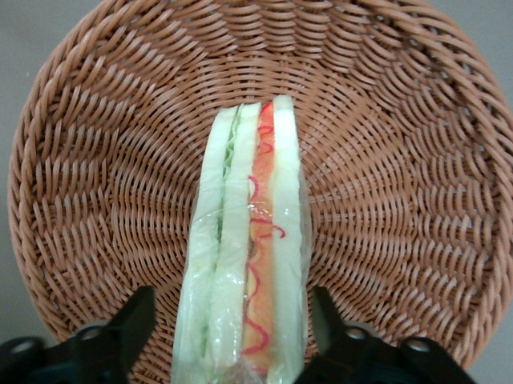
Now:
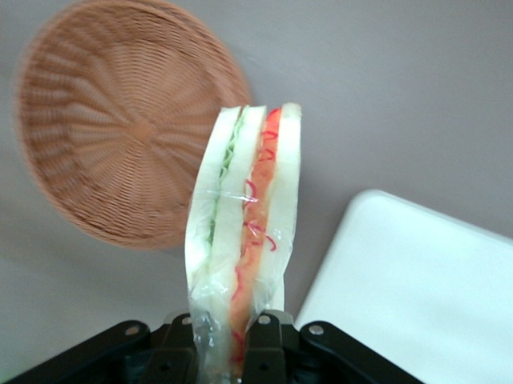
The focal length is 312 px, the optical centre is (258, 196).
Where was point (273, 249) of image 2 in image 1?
moved
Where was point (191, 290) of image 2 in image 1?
moved
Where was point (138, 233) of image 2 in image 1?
out of view
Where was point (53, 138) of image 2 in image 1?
[82, 181]
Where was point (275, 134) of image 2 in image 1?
moved
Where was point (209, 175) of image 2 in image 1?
moved
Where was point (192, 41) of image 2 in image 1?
[447, 105]
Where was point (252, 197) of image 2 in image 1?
moved
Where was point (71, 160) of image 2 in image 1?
[102, 224]
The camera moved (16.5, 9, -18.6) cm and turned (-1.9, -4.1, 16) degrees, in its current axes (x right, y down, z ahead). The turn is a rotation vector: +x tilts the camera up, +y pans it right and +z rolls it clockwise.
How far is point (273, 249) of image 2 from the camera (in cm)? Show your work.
Same point in image 1: it moved, so can't triangulate
Depth ~ 13.2 cm
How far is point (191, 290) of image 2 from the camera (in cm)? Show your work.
Same point in image 1: it moved, so can't triangulate
Depth ~ 12.2 cm
